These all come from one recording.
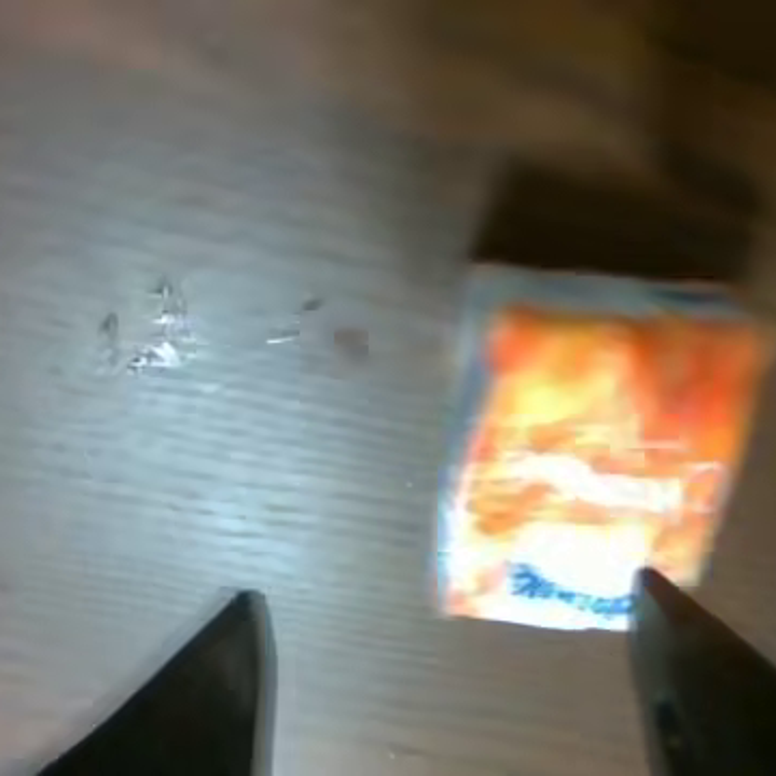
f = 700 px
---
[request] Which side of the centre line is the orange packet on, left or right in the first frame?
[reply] Right
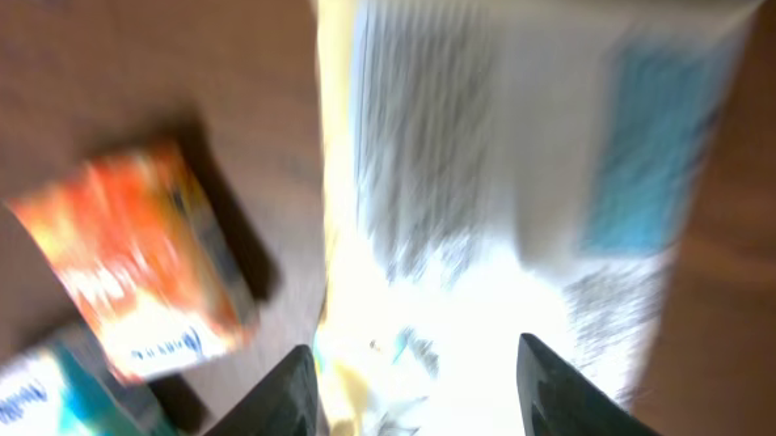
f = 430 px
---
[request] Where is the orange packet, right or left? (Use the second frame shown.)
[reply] Left
